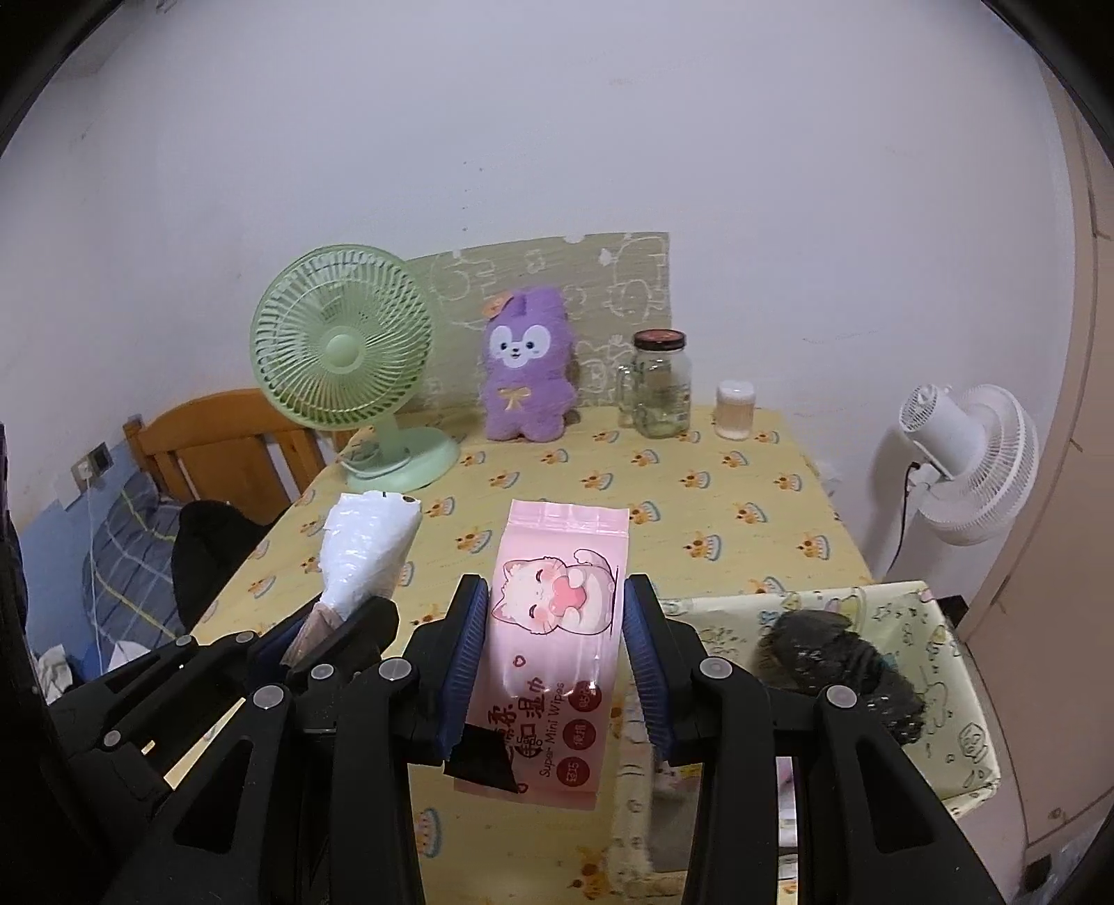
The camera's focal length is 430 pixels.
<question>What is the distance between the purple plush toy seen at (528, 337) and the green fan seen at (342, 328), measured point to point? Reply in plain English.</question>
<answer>I get 0.264 metres.</answer>
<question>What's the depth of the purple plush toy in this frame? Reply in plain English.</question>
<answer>That's 0.569 metres.</answer>
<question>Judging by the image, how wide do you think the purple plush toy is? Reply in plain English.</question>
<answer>Best guess: 0.116 metres.</answer>
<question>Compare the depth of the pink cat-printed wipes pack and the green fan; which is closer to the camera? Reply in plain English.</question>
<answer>The pink cat-printed wipes pack.</answer>
